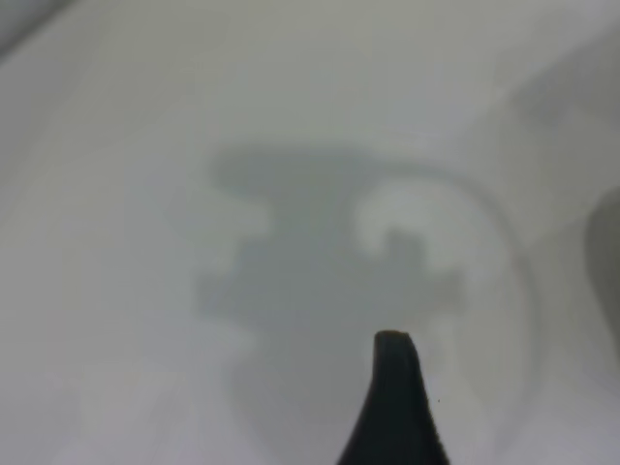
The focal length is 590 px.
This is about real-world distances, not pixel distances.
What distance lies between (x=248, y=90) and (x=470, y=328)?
0.20 m

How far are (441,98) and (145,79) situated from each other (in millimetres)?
178

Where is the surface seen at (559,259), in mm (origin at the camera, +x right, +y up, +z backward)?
(147, -12, -363)

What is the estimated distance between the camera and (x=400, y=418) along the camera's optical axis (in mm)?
92

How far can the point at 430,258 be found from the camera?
0.36 meters

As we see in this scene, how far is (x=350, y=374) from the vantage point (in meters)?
0.37

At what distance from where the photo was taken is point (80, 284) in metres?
0.37

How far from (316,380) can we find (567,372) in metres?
0.15

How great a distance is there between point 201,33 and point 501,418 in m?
0.30

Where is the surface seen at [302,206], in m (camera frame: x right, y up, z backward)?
(-0.009, 0.020, -0.364)

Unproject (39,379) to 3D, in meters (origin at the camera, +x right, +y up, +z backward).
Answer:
(-0.174, -0.088, -0.376)

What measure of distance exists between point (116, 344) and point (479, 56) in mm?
282

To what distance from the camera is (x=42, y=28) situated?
360mm

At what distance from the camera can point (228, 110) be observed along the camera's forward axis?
36.1 centimetres

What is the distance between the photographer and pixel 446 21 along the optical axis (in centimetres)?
35.4

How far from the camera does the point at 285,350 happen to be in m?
0.37

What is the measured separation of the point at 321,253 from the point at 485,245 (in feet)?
0.33

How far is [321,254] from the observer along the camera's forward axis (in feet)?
1.20
